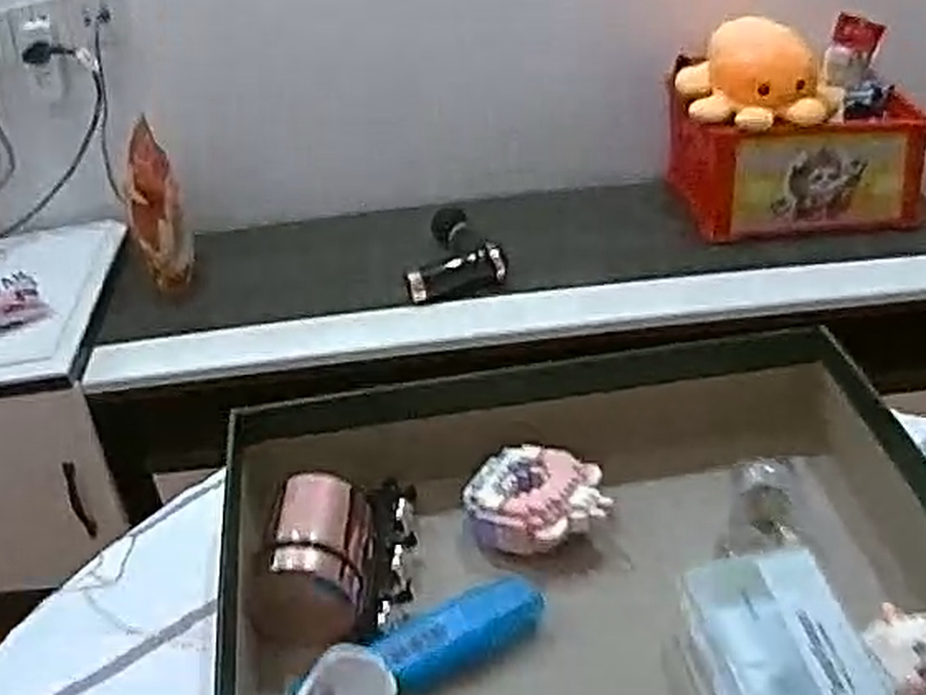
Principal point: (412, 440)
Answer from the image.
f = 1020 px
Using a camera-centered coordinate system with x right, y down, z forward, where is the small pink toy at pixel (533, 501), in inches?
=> [2.3, 1.3, 16.5]
